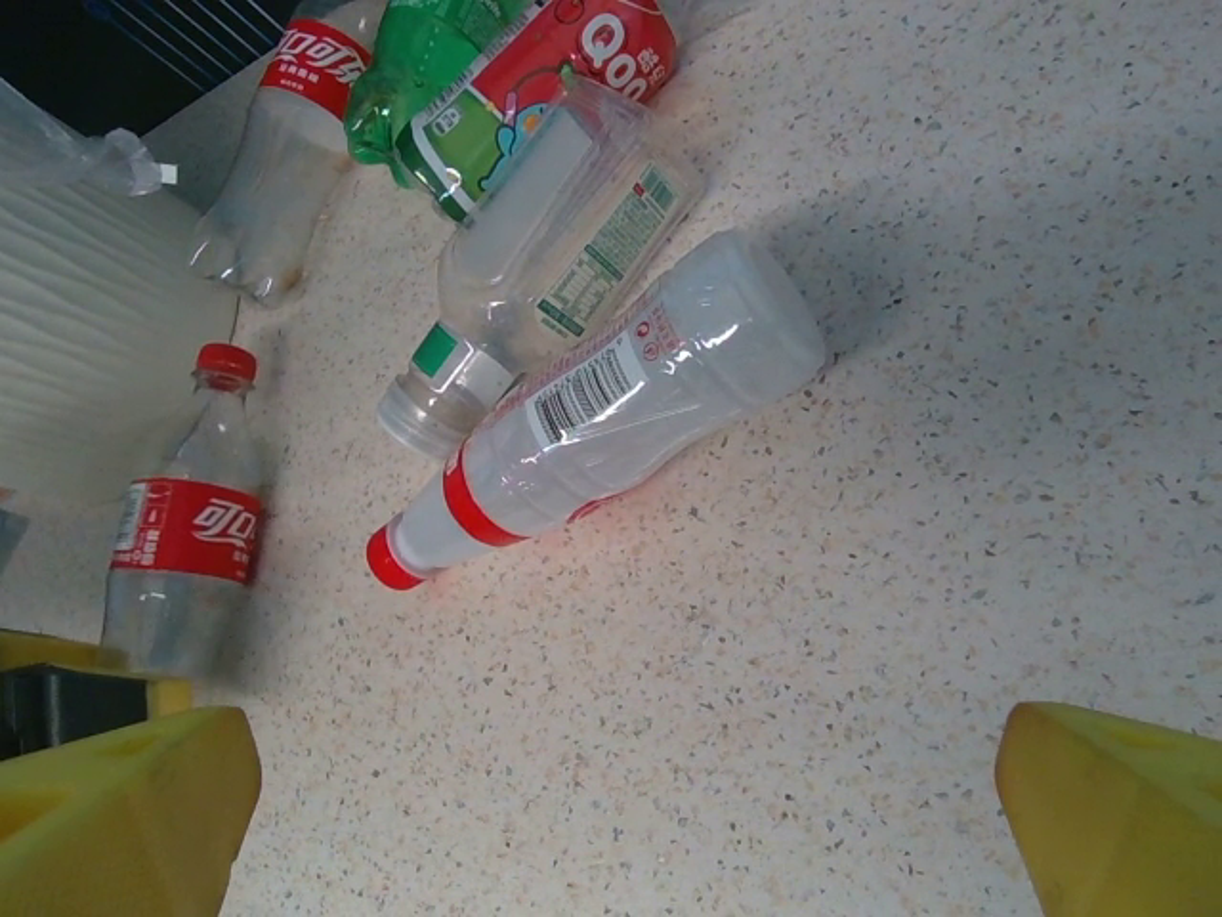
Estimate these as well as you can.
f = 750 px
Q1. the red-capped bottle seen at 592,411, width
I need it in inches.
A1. About 2 in.

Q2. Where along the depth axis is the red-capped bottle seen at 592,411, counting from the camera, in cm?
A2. About 24 cm.

